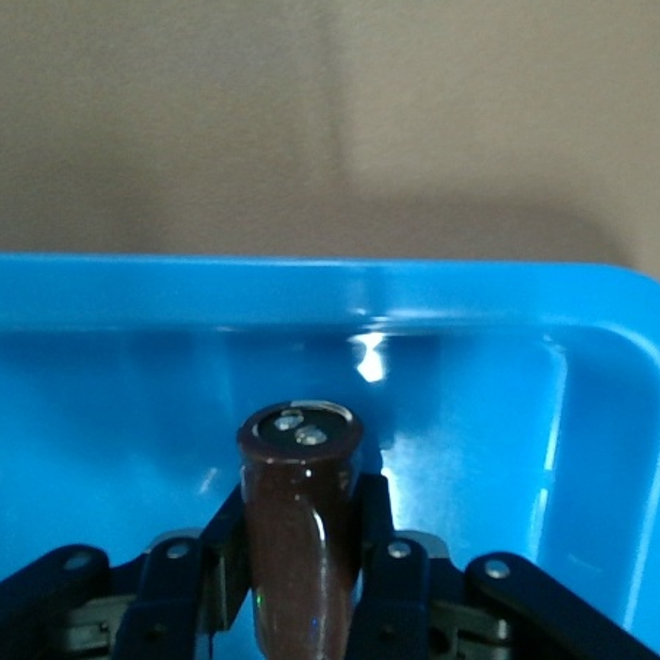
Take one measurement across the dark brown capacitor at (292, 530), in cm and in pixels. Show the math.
True size ≈ 2.5 cm
Edges: (247, 530), (356, 530)
Apparent size = 356 - 247 = 109 px
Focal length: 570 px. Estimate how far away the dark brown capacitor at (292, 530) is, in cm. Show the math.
Depth = focal length · true size / apparent size = 570 · 2.5 / 109 = 13.1 cm
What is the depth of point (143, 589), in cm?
10.1
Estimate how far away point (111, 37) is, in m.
0.125
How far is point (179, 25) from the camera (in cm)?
12.6
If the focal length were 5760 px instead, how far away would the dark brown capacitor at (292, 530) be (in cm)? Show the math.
Depth = focal length · true size / apparent size = 5760 · 2.5 / 109 = 132.1 cm
